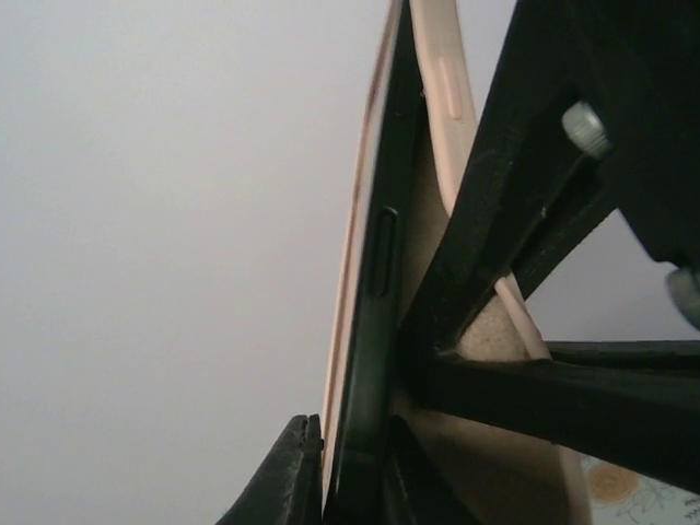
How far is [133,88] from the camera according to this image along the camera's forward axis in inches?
12.98

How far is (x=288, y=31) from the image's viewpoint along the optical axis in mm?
326

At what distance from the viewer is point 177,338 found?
374 millimetres

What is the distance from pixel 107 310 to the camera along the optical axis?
366 mm

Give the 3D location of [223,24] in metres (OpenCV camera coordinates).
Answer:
(-0.088, -0.165, 0.324)

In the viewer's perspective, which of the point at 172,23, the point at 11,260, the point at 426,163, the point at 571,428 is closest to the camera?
the point at 571,428

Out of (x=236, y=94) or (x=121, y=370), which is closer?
(x=236, y=94)

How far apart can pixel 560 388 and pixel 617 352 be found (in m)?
0.03

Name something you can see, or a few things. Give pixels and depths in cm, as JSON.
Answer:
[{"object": "case", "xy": [439, 78], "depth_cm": 9.2}]

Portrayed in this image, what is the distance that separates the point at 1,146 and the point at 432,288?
379mm

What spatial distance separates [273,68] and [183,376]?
25.0 centimetres

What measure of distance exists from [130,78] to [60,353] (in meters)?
0.22

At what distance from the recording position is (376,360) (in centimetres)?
8.3

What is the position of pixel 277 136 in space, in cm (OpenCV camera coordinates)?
(-5.3, -9.1, 34.1)

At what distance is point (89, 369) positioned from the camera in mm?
377

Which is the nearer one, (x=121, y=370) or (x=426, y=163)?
(x=426, y=163)

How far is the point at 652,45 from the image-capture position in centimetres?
4.0

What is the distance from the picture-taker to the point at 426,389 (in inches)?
3.61
